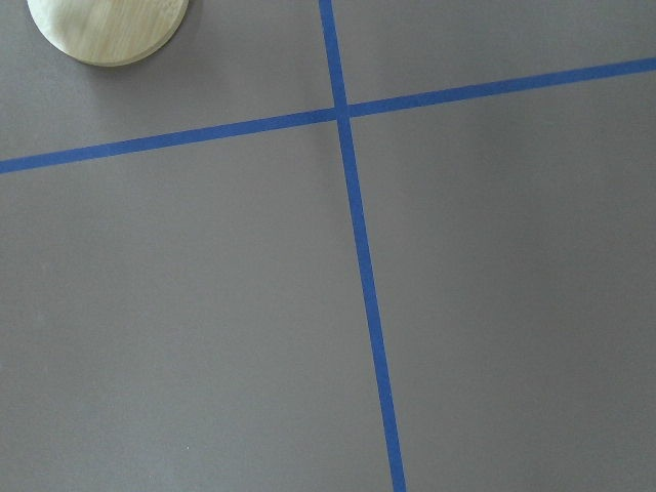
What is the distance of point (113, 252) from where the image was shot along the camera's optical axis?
0.373 m

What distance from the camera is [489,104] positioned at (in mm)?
366

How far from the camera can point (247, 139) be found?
14.56 inches

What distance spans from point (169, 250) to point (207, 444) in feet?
0.508

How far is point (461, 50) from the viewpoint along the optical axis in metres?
0.366

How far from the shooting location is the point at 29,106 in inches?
14.67

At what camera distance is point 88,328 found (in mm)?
374

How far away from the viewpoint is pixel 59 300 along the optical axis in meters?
0.375

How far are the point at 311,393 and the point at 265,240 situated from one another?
0.407 feet

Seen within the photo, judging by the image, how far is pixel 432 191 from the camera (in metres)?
0.367

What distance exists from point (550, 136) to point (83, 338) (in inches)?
15.56

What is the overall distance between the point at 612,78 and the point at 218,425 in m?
0.406

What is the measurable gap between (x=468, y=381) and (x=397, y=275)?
99mm

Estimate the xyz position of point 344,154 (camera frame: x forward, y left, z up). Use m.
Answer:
(0.368, -0.013, 0.073)

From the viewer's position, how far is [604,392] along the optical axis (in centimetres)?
36.6

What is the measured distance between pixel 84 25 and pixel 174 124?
0.322ft

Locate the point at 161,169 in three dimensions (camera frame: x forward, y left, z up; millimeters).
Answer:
(371, 130, 62)

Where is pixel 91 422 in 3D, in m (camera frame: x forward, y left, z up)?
(0.376, 0.187, -0.138)
